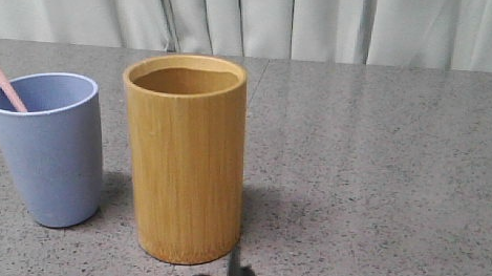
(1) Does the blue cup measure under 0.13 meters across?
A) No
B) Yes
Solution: B
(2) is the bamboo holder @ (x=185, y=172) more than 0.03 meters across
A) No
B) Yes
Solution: B
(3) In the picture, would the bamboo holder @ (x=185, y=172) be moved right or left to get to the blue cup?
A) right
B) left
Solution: B
